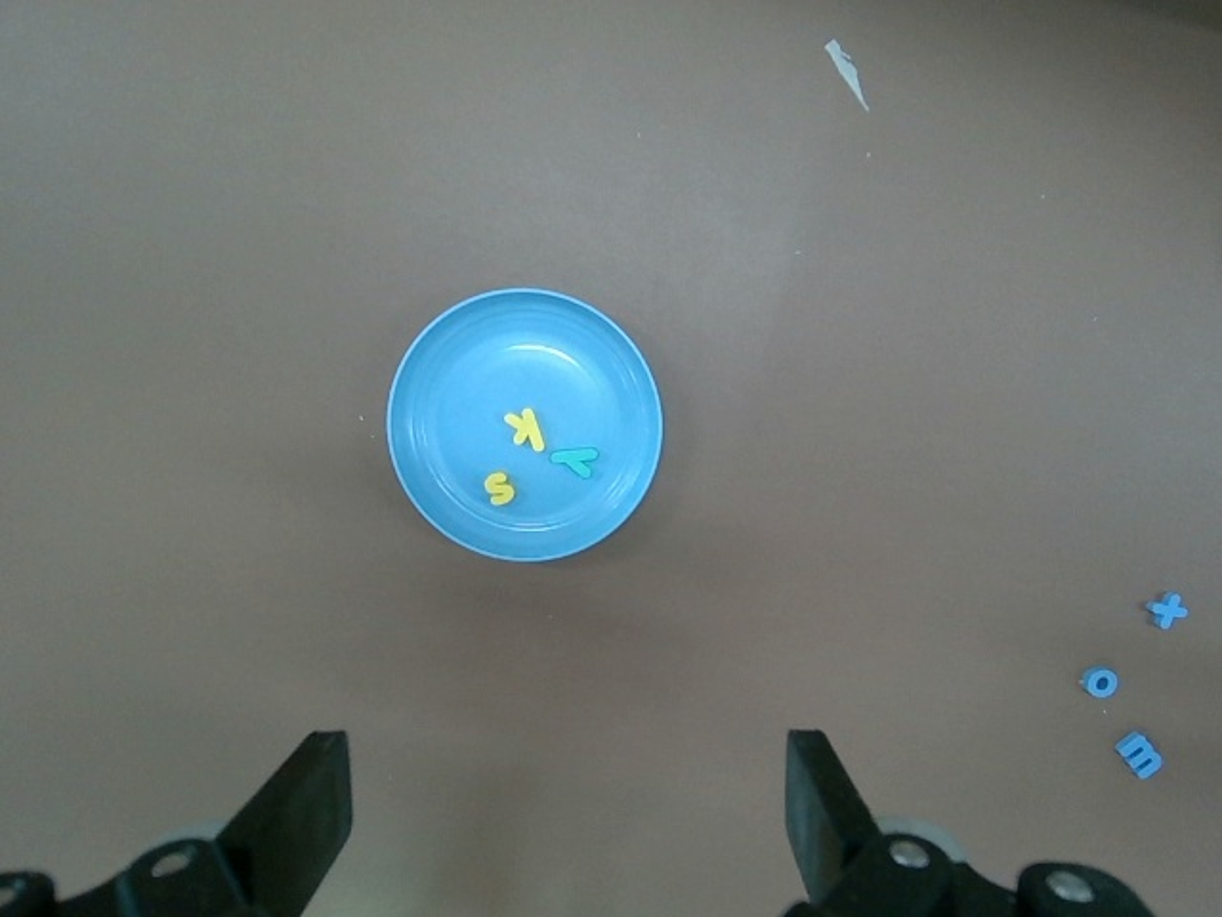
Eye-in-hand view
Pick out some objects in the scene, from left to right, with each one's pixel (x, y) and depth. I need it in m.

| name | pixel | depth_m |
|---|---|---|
| yellow letter | [497, 486] | 0.557 |
| blue plate | [524, 425] | 0.550 |
| yellow letter | [527, 428] | 0.550 |
| white paper scrap | [846, 67] | 0.524 |
| blue letter | [1135, 749] | 0.615 |
| blue plus sign | [1171, 608] | 0.595 |

